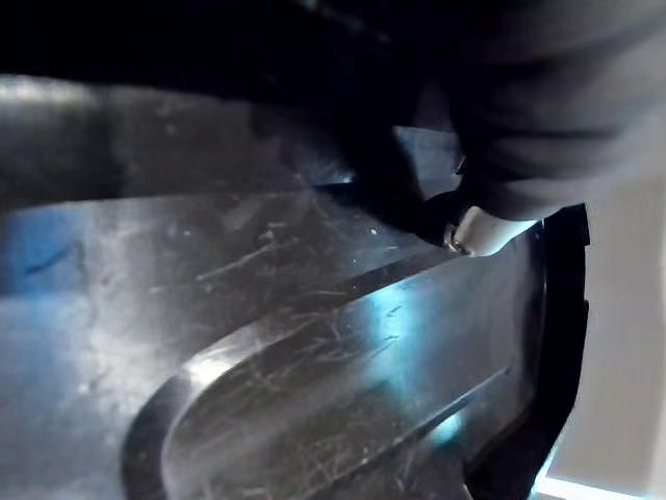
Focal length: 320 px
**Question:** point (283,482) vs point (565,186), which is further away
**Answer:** Point (283,482)

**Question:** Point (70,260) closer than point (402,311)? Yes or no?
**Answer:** Yes

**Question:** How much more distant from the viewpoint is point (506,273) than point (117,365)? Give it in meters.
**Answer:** 0.104 m

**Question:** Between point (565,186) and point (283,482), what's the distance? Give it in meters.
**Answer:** 0.109 m

